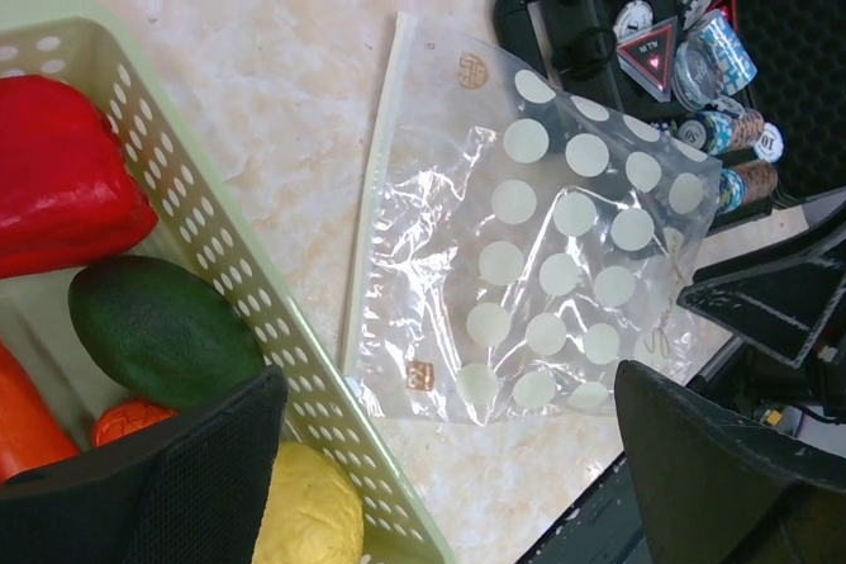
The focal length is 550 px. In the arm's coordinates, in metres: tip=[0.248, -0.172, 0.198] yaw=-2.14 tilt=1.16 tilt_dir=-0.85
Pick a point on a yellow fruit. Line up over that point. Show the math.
Yellow fruit: pixel (308, 545)
Where the gripper would land: (322, 390)
Offset right in the picture ≈ 0.000 m
Offset up in the picture ≈ -0.064 m
Picture right, in the arm's axes = (cos(yaw), sin(yaw)) = (cos(-2.14), sin(-2.14)) = (-0.539, -0.842)
Picture up, in the arm's axes = (-sin(yaw), cos(yaw)) = (0.842, -0.539)
Move = offset right × picture right + offset up × picture up = 0.000 × (-0.539, -0.842) + (-0.064) × (0.842, -0.539) = (-0.054, 0.034) m
Goal = tip + move = (0.248, -0.172) + (-0.054, 0.034) = (0.194, -0.138) m
Distance to move = √((-0.054)² + 0.034²) = 0.064 m
Already lined up (within 0.02 m)? 0.064 ≥ 0.02, so no
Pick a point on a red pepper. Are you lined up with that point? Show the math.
Red pepper: pixel (28, 203)
Where the gripper would land: (322, 390)
Offset right in the picture ≈ -0.112 m
Offset up in the picture ≈ 0.064 m
Picture right, in the arm's axes = (cos(yaw), sin(yaw)) = (cos(-2.14), sin(-2.14)) = (-0.539, -0.842)
Picture up, in the arm's axes = (-sin(yaw), cos(yaw)) = (0.842, -0.539)
Move = offset right × picture right + offset up × picture up = -0.112 × (-0.539, -0.842) + 0.064 × (0.842, -0.539) = (0.114, 0.060) m
Goal = tip + move = (0.248, -0.172) + (0.114, 0.060) = (0.362, -0.112) m
Distance to move = √(0.114² + 0.060²) = 0.129 m
Lined up (within 0.02 m)? 0.129 ≥ 0.02, so no
